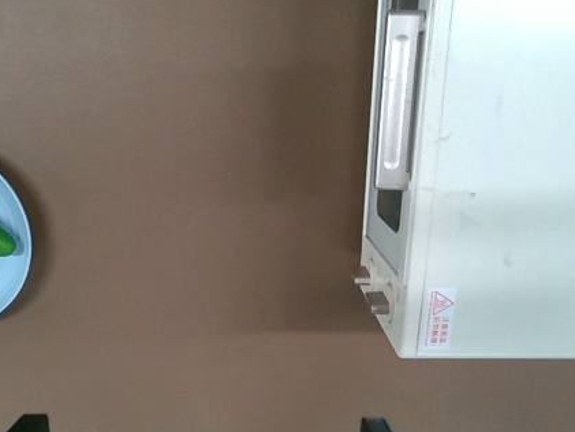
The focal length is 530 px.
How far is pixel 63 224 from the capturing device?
0.59 m

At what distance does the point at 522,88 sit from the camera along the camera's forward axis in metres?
0.40

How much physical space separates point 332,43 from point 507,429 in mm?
556

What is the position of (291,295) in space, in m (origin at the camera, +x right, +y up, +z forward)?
(0.004, -0.098, 0.646)

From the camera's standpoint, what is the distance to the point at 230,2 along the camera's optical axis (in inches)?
22.02

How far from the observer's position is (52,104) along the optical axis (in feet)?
1.85

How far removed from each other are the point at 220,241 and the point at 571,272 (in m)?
0.36

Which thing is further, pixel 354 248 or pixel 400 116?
pixel 354 248

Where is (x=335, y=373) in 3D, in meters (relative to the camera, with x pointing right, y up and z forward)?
(0.061, -0.204, 0.677)

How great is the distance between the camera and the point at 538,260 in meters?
0.43

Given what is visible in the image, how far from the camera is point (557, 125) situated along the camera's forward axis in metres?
0.41

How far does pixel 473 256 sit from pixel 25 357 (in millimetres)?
537

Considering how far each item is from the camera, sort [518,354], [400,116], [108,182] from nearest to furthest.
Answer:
[400,116], [518,354], [108,182]

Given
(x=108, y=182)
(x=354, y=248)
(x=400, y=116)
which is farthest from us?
(x=354, y=248)

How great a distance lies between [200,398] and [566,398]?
487 millimetres

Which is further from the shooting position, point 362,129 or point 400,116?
point 362,129

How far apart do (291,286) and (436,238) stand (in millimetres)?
256

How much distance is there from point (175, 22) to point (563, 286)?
0.45 m

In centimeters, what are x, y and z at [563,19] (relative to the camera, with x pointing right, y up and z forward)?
(19.4, 13.8, 39.1)

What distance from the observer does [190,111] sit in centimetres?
58.1

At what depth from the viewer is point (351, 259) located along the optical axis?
64.2cm

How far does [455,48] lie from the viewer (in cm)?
39.0
